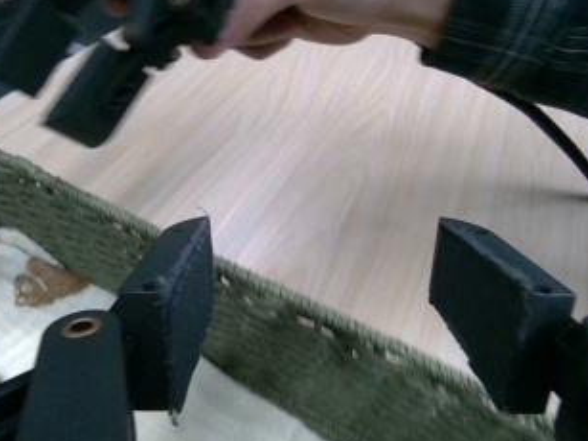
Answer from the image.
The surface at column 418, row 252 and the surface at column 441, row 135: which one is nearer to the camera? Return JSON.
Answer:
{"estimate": "surface at column 418, row 252"}
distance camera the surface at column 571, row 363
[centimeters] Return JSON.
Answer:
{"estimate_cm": 6.9}
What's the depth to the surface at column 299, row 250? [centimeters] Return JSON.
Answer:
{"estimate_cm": 34.3}
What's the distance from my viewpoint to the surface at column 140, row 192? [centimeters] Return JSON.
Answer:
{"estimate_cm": 36.5}
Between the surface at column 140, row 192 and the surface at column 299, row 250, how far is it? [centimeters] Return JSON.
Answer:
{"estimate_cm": 15.0}
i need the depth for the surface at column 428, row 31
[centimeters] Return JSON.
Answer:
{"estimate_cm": 22.8}
